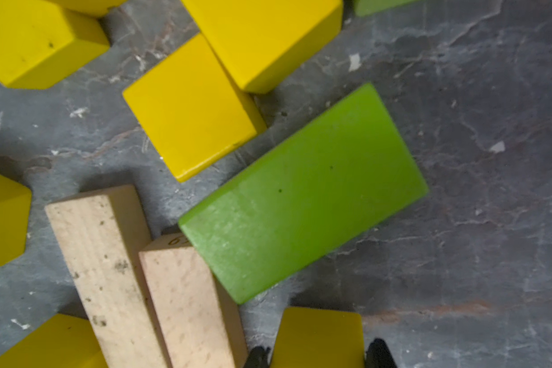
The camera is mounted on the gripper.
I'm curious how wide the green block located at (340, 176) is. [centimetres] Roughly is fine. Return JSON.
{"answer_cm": 3}
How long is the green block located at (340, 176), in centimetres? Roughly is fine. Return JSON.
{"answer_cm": 6}
